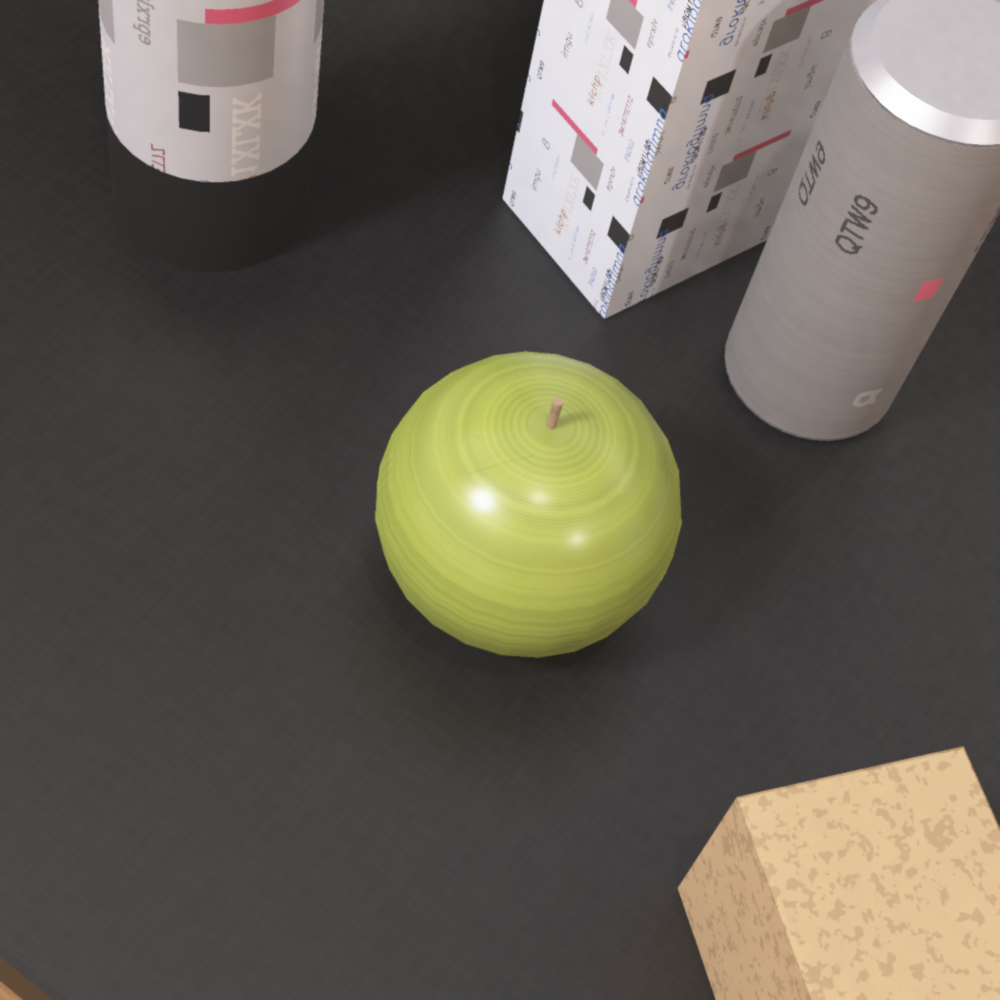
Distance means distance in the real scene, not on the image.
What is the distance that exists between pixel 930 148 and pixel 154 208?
0.22m

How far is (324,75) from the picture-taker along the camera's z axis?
578 mm

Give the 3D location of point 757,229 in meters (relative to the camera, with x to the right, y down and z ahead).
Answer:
(0.081, -0.085, 0.556)

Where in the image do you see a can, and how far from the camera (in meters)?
(875, 220), 0.444 meters

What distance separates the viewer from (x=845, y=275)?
46.3 centimetres

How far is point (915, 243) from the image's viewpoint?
44.7 centimetres

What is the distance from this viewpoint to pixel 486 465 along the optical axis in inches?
16.62

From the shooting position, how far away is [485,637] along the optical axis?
43.9 centimetres

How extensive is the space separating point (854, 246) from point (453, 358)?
0.13 metres

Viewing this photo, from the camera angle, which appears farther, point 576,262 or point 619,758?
point 576,262

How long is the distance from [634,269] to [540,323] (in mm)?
33

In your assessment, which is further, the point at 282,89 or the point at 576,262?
the point at 576,262

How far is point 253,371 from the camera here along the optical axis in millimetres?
512

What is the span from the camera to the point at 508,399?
1.414 feet

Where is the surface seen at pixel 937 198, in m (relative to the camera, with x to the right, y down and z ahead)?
(0.107, -0.074, 0.433)

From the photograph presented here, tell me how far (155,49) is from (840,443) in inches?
8.94

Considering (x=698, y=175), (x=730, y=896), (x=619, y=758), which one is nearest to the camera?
(x=730, y=896)

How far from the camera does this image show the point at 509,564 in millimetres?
421
